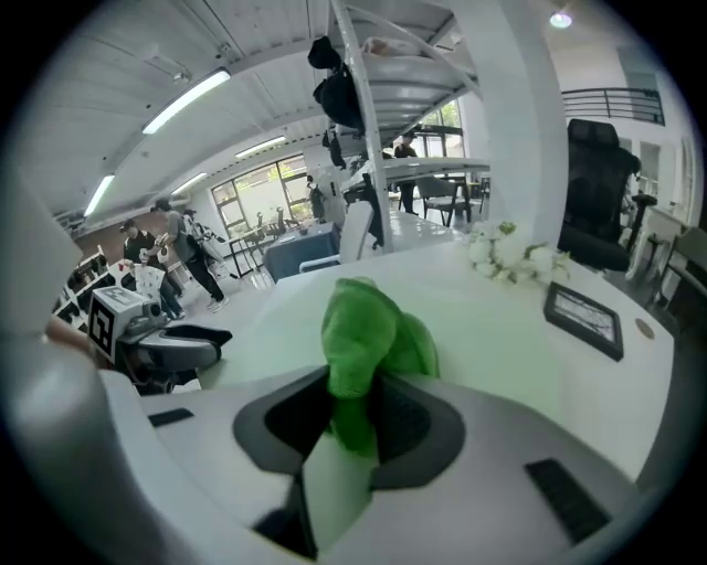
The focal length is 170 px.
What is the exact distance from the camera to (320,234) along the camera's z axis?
142.8 cm

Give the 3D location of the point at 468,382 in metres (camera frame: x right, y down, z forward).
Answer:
(0.117, 0.102, 0.138)

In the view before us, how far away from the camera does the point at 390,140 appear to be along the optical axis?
136.9 centimetres

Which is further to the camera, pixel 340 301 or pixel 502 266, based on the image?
pixel 502 266

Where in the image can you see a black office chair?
[595,194]

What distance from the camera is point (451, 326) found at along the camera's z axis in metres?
0.21

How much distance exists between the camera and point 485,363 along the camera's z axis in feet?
0.49

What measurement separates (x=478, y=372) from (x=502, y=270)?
213mm

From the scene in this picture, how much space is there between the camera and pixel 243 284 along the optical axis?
260.3cm

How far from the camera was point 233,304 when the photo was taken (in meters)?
2.08

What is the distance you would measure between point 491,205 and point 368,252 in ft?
1.73

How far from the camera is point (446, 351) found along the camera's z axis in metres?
0.18

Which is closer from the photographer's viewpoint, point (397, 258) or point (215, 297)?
point (397, 258)

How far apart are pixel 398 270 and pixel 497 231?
220 mm

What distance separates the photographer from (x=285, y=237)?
1.60 m

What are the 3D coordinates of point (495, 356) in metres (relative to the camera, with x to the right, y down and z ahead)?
(0.162, 0.085, 0.151)

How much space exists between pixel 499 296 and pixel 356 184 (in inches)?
35.44

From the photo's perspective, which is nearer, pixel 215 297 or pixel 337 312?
pixel 337 312
